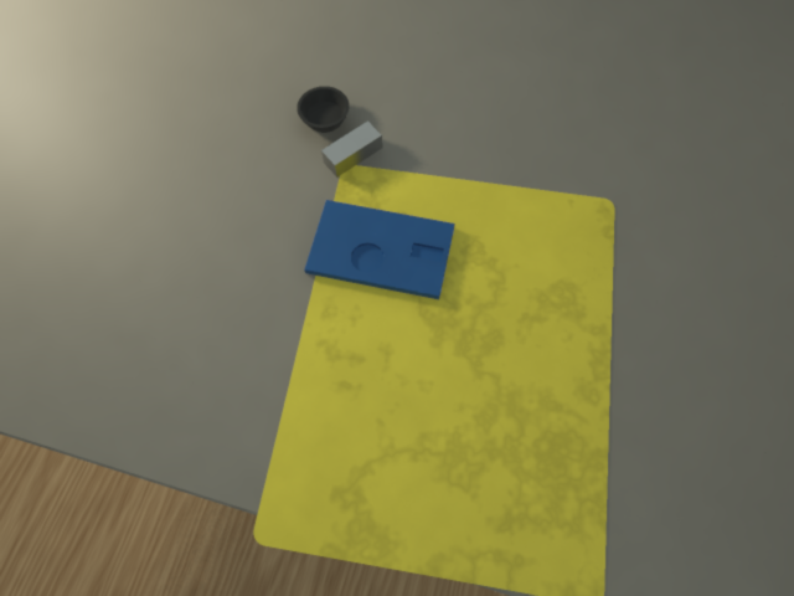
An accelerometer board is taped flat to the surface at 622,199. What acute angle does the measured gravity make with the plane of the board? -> around 90 deg
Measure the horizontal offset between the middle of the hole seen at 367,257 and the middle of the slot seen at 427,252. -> around 5.6 cm
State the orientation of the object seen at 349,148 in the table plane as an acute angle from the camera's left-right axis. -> around 38 deg
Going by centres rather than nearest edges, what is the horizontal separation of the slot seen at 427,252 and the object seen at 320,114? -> around 19.6 cm
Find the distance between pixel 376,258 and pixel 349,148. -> around 11.8 cm
